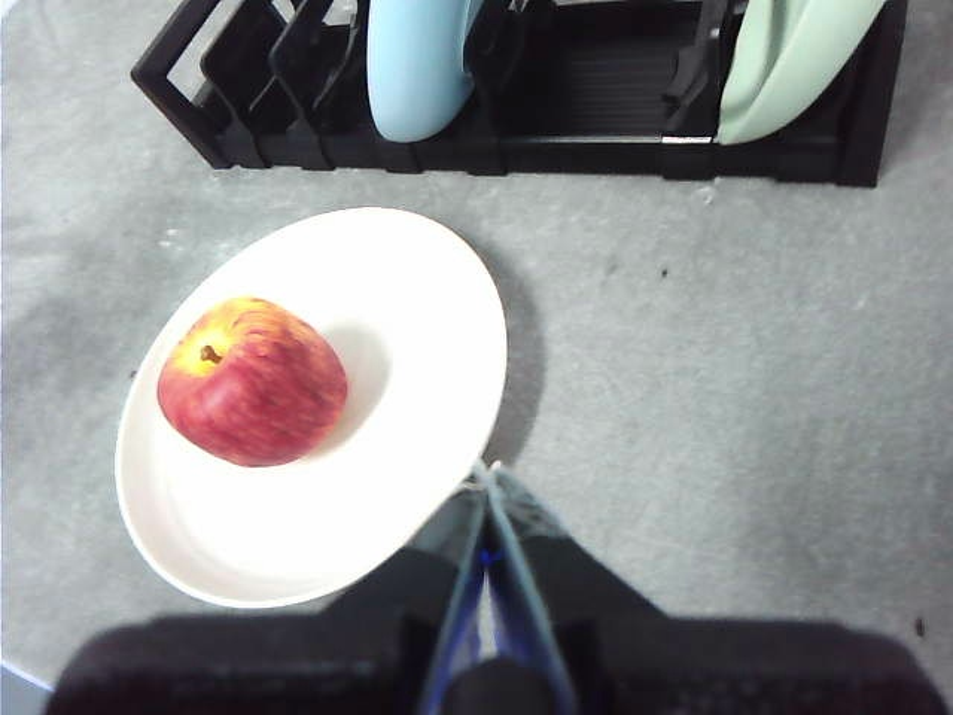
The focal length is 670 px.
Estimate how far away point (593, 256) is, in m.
0.325
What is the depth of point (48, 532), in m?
0.352
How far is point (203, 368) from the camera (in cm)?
27.4
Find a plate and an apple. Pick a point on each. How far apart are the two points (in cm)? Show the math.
Plate: pixel (384, 282), depth ≈ 34.6 cm
Apple: pixel (253, 386), depth ≈ 27.0 cm
Gap across the image ≈ 6.5 cm
Depth gap = 34.6 − 27.0 = 7.6 cm
Distance = √(gap across the image² + depth gap²) = √(6.5² + 7.6²) = 10.0 cm
